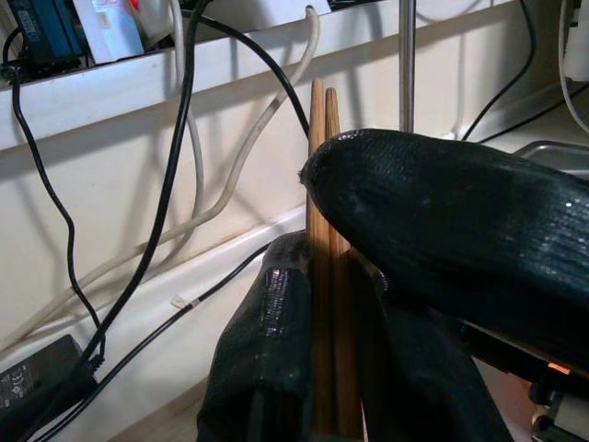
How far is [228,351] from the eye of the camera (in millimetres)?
61

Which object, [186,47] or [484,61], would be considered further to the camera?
[484,61]

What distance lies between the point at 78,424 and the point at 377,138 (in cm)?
35.2

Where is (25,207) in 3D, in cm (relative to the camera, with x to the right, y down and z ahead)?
(-22.2, -1.3, 29.9)

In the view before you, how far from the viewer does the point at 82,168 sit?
31.4 cm

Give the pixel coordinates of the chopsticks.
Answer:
(324, 231)

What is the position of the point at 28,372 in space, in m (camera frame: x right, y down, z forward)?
(-0.228, 0.125, 0.312)

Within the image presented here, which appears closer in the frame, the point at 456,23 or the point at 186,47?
the point at 186,47

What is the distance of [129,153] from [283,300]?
0.32 metres

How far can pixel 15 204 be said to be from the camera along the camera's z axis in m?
0.29

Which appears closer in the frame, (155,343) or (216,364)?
(216,364)

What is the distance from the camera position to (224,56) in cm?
31.8

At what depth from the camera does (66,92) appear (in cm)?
26.9

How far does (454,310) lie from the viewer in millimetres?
61

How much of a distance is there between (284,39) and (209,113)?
3.89 inches

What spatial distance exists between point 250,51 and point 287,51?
0.04m

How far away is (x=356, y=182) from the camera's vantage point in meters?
0.06

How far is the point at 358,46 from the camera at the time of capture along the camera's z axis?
430 millimetres
